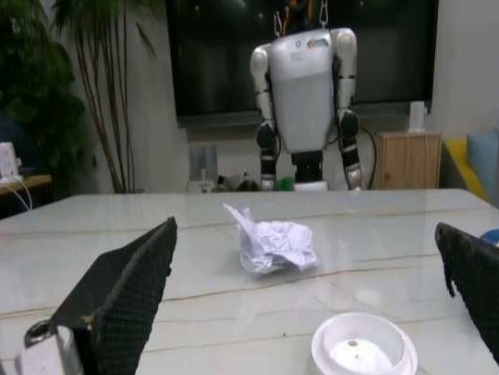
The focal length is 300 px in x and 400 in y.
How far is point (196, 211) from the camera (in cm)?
77.1
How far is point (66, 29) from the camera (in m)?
2.358
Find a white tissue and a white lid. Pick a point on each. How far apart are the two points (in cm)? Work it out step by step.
White tissue: at (271, 245), depth ≈ 46.2 cm
White lid: at (363, 354), depth ≈ 29.0 cm
Gap in the image plane ≈ 11.5 cm
Depth gap = 46.2 - 29.0 = 17.2 cm
Distance = sqrt(gap in the image plane^2 + depth gap^2) = sqrt(11.5^2 + 17.2^2) = 20.7 cm
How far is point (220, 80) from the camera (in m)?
2.279
